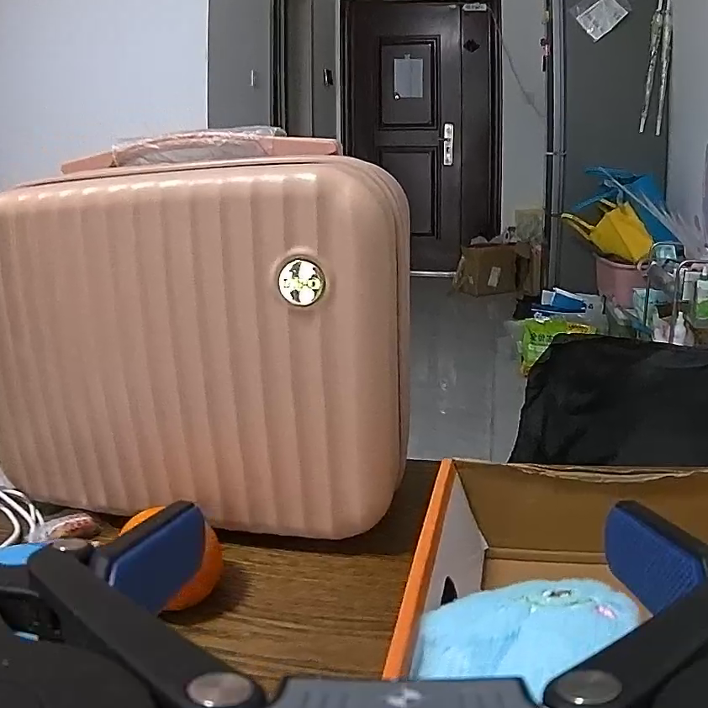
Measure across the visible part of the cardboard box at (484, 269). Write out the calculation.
Physical size ≈ 40.1 cm
Endpoints: (457, 269), (516, 269)
Size in the image = 516 - 457 = 59 px
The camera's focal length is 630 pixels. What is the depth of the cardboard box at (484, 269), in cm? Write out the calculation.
Distance = focal length × physical size / size in the image = 630 × 40.1 / 59 = 428.2 cm
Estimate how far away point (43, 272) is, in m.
0.340
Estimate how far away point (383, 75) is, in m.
4.336
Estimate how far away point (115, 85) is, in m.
2.369
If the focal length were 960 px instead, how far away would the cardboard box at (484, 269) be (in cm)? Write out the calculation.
Distance = focal length × physical size / size in the image = 960 × 40.1 / 59 = 652.5 cm
